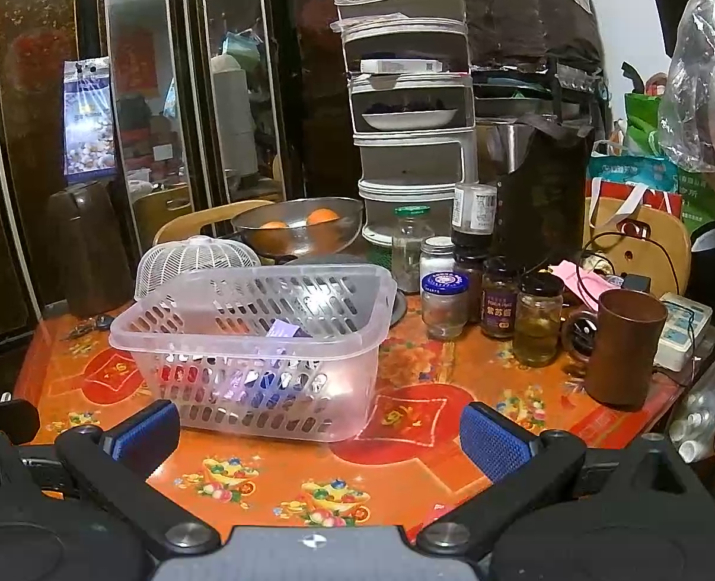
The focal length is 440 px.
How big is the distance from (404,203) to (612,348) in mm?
456

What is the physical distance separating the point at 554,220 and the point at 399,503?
48.5 cm

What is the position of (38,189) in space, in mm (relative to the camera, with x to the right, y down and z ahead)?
(-930, -307, 1026)

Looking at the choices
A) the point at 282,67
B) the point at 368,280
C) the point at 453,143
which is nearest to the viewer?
the point at 368,280

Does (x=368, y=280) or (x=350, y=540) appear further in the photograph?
(x=368, y=280)

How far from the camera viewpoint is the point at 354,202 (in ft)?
3.42

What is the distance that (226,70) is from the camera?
4.129 ft

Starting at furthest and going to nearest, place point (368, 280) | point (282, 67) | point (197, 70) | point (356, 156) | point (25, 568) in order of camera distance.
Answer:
point (356, 156), point (282, 67), point (197, 70), point (368, 280), point (25, 568)

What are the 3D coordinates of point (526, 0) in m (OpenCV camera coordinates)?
(0.457, -0.755, 0.912)

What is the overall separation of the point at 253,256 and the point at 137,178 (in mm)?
723

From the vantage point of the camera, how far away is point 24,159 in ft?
3.19

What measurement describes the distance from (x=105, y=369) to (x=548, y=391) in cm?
61.7

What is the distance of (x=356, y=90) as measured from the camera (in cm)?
75.2

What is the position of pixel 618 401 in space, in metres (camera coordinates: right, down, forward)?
(0.299, 0.123, 0.427)

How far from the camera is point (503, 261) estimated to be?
22.77 inches

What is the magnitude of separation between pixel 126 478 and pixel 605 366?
0.48 metres

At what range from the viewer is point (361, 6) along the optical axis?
0.66m

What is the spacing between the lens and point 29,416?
141mm

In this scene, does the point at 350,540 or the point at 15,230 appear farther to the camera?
the point at 15,230

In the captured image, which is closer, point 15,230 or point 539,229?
point 539,229

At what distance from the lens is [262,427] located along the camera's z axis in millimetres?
431

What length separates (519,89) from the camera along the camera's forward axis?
99.7 cm

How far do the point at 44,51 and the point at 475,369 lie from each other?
1375 millimetres
